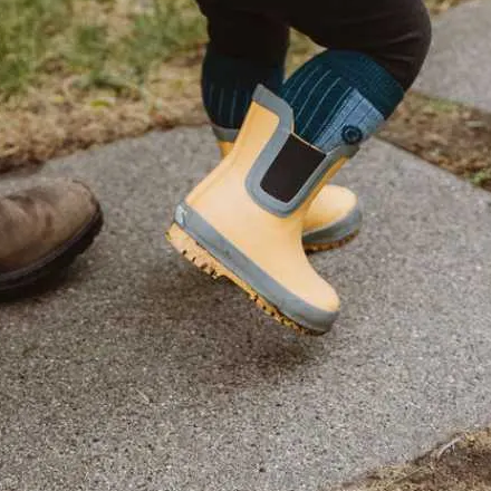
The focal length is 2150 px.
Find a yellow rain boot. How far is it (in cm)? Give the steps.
Position in the image: (262, 217)
Edge pixels: (257, 90), (275, 318)
Span in pixels = √((275 − 257)² + (318 − 90)²) = 229 px
Real span ≈ 18.2 cm
Depth = focal length × real span / span in pixels = 2150 × 18.2 / 229 = 170.9 cm
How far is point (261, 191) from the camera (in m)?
1.725
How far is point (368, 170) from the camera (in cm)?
205.4
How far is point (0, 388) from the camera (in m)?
1.714
